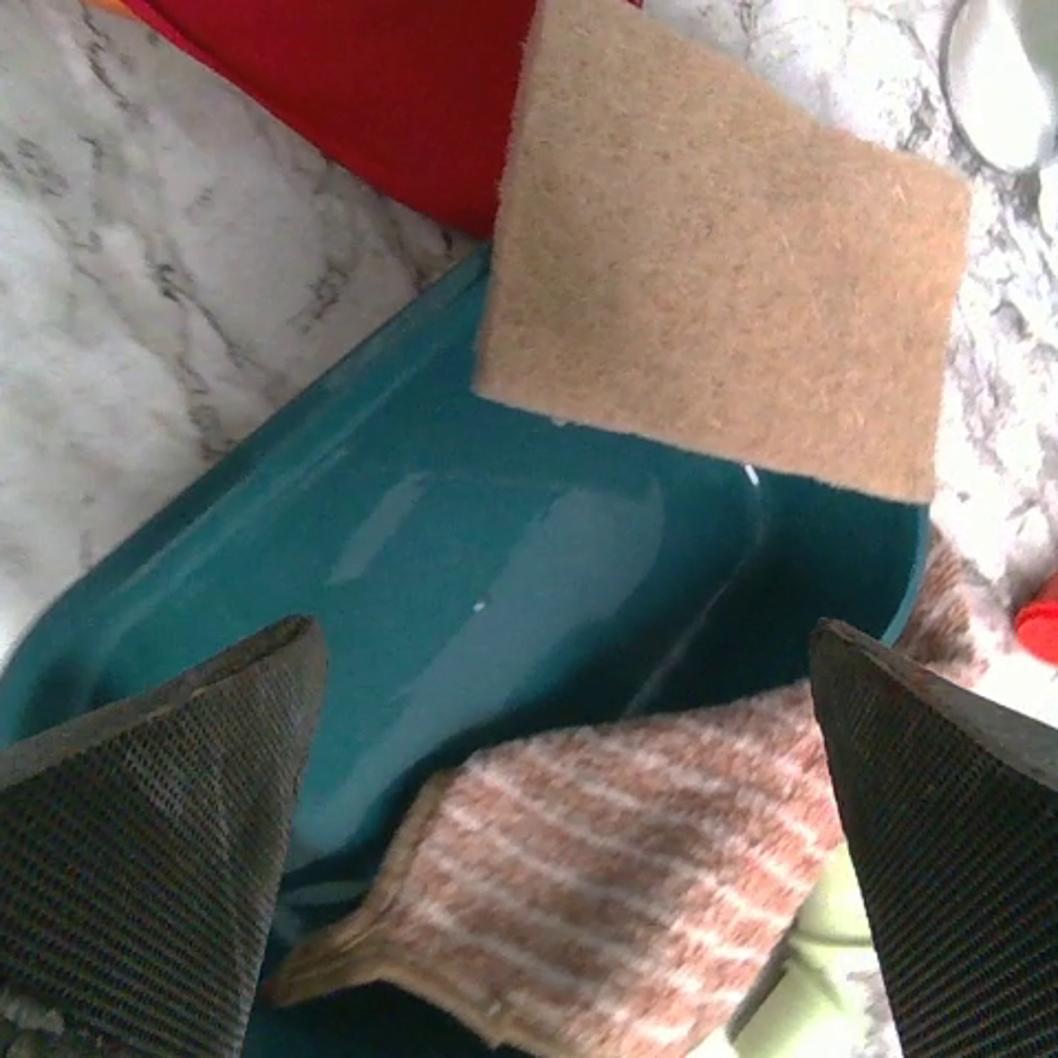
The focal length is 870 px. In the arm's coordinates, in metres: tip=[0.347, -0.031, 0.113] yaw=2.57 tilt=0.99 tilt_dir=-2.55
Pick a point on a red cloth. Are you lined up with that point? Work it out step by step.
Red cloth: at (400, 87)
Going straight down, the gripper lands at: (350, 597)
Error right in the image ≈ 0.010 m
Error up in the image ≈ 0.142 m
Image right, in the arm's axes = (cos(yaw), sin(yaw)) = (cos(2.57), sin(2.57)) = (-0.841, 0.541)
Image up, in the arm's axes = (-sin(yaw), cos(yaw)) = (-0.541, -0.841)
Move = error right · image right + error up · image up = 0.010 · (-0.841, 0.541) + 0.142 · (-0.541, -0.841) = (-0.085, -0.114) m
Goal = tip + move = (0.347, -0.031) + (-0.085, -0.114) = (0.262, -0.145) m
Length of the move = √((-0.085)² + (-0.114)²) = 0.142 m
Lined up (within 0.02 m)? 0.142 ≥ 0.02, so no
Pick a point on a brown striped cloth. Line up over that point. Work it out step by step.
Brown striped cloth: at (589, 891)
Going straight down, the gripper lands at: (350, 597)
Error right in the image ≈ 0.048 m
Error up in the image ≈ -0.076 m
Image right, in the arm's axes = (cos(yaw), sin(yaw)) = (cos(2.57), sin(2.57)) = (-0.841, 0.541)
Image up, in the arm's axes = (-sin(yaw), cos(yaw)) = (-0.541, -0.841)
Move = error right · image right + error up · image up = 0.048 · (-0.841, 0.541) + (-0.076) · (-0.541, -0.841) = (0.001, 0.090) m
Goal = tip + move = (0.347, -0.031) + (0.001, 0.090) = (0.348, 0.059) m
Length of the move = √(0.001² + 0.090²) = 0.090 m
Lined up before moving (within 0.02 m)? 0.090 ≥ 0.02, so no
